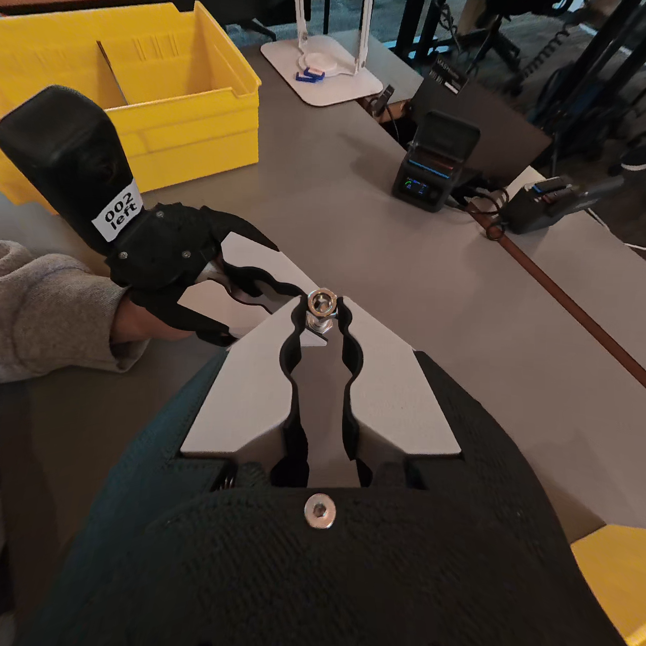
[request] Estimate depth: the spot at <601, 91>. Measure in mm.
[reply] 1250 millimetres.
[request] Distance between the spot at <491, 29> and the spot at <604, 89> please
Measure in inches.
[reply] 38.6 inches.
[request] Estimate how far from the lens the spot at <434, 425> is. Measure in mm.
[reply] 70 millimetres.
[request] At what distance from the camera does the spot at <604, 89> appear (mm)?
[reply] 1243 millimetres.
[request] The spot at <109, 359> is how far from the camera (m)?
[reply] 0.235 metres.
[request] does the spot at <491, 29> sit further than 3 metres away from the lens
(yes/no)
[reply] No.
